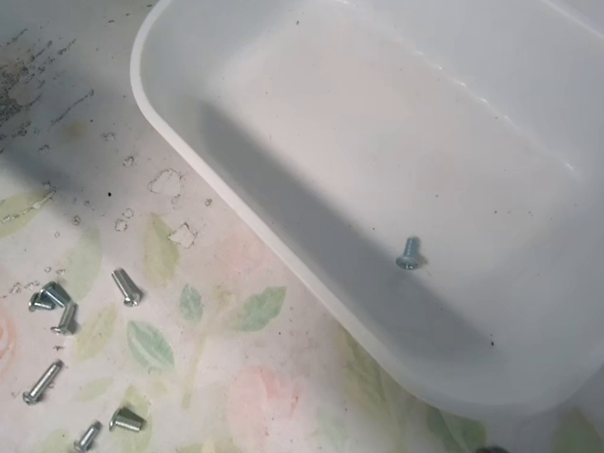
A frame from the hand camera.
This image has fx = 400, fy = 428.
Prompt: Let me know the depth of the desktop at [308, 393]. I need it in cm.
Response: 22.0 cm.

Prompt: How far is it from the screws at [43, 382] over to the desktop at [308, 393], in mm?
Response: 154 mm.

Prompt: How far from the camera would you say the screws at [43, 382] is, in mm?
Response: 222 mm.

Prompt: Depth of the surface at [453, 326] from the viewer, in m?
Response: 0.224 m.

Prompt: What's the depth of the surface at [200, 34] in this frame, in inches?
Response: 9.5 in.

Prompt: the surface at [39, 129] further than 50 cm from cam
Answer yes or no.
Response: No.

